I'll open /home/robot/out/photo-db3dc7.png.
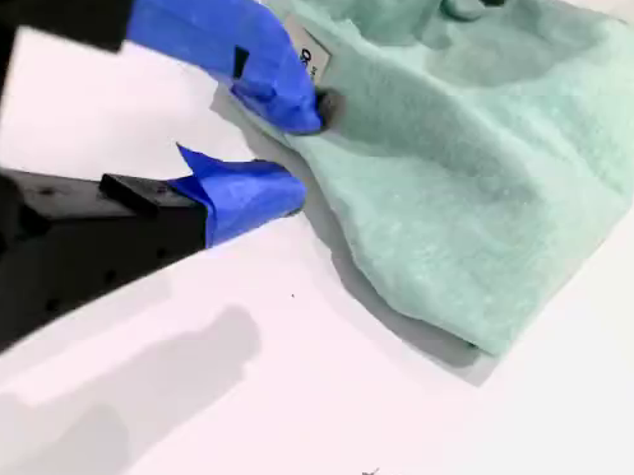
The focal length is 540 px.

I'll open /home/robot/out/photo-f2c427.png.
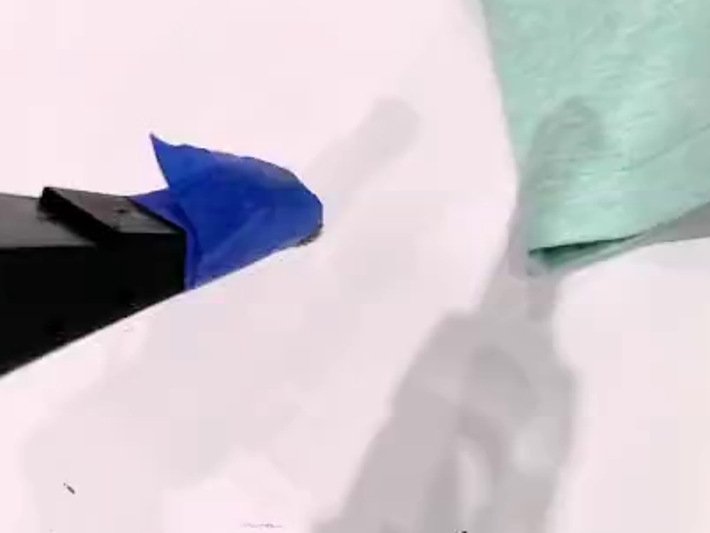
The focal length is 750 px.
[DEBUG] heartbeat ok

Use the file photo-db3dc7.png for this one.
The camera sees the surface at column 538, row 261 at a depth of 5.0 in.
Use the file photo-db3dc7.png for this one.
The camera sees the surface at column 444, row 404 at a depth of 5.2 in.
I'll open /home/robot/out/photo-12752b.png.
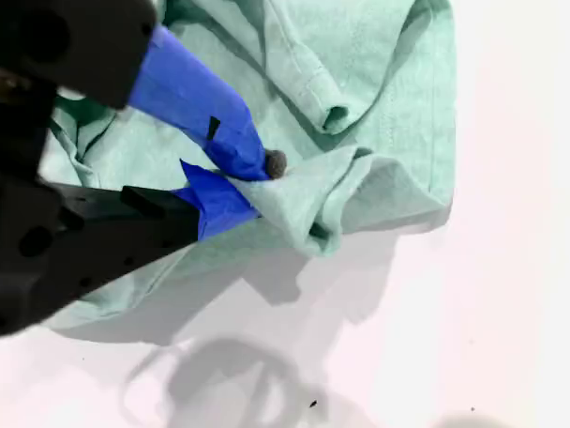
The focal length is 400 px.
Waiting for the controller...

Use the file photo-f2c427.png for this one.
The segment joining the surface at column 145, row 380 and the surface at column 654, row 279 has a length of 5.8 in.
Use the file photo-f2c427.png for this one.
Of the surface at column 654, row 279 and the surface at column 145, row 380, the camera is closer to the surface at column 654, row 279.
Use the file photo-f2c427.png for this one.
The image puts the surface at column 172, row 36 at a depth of 9.0 in.
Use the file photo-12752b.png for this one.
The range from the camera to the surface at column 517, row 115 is 4.2 in.
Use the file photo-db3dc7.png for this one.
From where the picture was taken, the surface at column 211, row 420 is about 5.0 in away.
